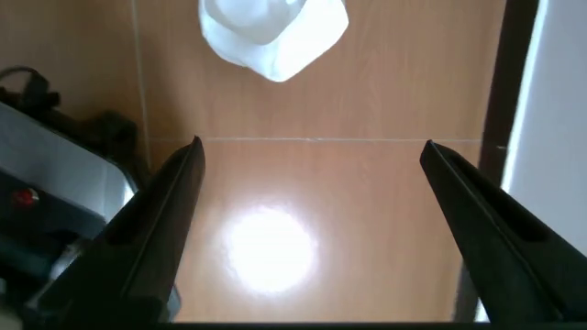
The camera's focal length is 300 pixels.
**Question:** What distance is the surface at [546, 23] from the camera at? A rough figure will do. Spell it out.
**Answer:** fifty-seven centimetres

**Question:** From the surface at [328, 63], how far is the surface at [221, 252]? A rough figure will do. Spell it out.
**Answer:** fifty-three centimetres

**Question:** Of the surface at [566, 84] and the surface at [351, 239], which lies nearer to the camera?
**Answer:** the surface at [566, 84]

